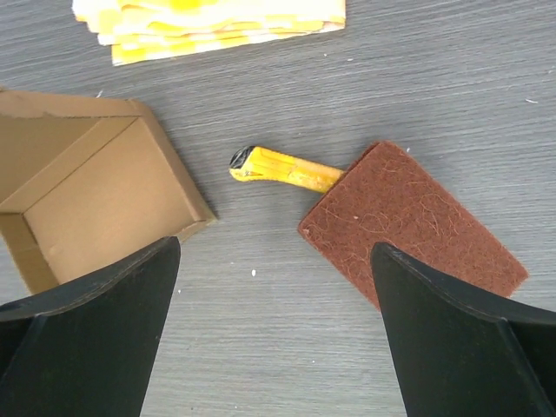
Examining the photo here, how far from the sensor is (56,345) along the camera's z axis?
0.227 feet

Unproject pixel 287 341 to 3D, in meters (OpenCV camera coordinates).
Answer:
(0.008, 0.123, 0.313)

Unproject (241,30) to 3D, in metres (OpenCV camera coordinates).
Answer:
(-0.033, -0.155, 0.296)

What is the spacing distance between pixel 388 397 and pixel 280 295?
129 millimetres

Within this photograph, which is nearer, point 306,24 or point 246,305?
point 306,24

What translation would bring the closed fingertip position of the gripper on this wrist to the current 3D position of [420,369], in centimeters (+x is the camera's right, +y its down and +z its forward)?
(4.4, 2.9, -5.1)

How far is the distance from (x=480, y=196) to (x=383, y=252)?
0.185 m

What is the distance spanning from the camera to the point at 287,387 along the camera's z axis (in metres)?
0.315

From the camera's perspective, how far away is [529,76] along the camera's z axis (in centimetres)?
25.8

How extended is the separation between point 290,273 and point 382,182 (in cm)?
11.6

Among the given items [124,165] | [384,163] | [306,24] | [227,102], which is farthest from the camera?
[124,165]

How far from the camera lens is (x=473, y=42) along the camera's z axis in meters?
0.266

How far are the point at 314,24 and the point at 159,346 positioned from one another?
0.335 metres

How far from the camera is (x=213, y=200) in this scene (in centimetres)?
32.2

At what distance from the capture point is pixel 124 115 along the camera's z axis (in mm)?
296

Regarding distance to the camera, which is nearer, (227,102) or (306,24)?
(306,24)

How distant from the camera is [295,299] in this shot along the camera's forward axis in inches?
12.15

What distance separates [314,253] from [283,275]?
0.116ft

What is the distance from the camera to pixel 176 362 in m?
0.340

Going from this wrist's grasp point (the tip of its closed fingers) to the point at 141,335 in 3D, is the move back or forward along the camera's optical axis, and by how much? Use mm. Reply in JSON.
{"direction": "back", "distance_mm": 39}

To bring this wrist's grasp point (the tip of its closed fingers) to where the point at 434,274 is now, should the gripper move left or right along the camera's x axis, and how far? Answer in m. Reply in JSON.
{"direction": "right", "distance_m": 0.050}

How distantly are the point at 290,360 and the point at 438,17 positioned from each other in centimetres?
31.9

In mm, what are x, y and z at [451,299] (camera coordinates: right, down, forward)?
(42, 22, 82)

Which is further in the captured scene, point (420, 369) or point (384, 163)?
point (384, 163)

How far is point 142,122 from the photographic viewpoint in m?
0.321

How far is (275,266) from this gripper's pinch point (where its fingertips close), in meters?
0.166

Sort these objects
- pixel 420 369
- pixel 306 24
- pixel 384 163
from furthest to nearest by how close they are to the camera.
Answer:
pixel 306 24
pixel 384 163
pixel 420 369
